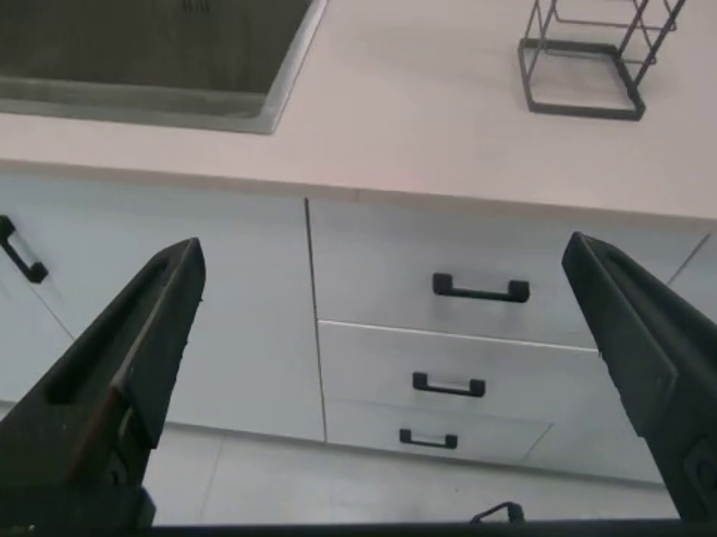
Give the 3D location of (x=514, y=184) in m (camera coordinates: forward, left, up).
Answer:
(0.440, -0.140, 0.076)

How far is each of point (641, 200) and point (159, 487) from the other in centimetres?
104.7

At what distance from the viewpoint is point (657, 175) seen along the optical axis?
45.8 cm

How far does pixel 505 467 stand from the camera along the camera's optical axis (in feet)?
3.46

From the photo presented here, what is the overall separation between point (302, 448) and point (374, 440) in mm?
197

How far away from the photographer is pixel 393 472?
3.439ft

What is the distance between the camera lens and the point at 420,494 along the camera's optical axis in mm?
1022

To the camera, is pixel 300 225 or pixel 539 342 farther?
pixel 539 342

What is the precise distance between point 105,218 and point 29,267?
16.8cm

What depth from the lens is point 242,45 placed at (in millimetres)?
805

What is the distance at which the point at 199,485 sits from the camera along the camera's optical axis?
3.376 ft

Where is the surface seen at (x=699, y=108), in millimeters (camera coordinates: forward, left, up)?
(546, -381, 180)

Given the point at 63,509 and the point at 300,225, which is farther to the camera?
the point at 300,225

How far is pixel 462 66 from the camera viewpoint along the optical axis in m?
0.59

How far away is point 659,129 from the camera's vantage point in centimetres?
51.2

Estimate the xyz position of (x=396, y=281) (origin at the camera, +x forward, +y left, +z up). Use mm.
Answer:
(548, -42, -15)

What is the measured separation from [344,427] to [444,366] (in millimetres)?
322

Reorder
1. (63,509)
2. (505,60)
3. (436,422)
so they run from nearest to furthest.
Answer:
(63,509) → (505,60) → (436,422)

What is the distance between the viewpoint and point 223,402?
2.910ft

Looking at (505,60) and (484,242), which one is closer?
(484,242)

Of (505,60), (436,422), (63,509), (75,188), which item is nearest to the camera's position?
(63,509)

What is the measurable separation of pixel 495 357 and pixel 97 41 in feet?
2.74

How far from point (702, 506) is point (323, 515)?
1.04 m
